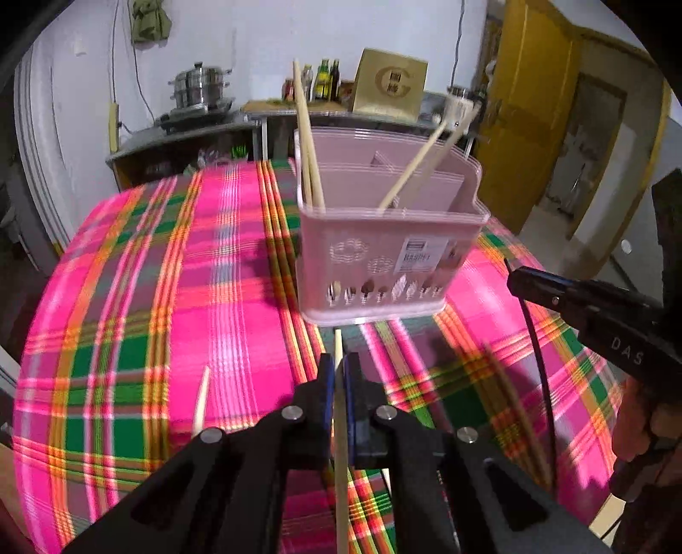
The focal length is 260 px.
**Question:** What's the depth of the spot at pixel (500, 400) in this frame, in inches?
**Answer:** 7.3 in

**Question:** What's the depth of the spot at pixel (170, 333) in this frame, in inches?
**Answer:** 8.0 in

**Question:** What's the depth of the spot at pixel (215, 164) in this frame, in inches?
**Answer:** 36.9 in

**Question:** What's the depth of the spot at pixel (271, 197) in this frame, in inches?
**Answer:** 14.7 in

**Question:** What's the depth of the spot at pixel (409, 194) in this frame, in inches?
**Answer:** 7.8 in

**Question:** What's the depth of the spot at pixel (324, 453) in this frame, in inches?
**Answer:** 2.6 in

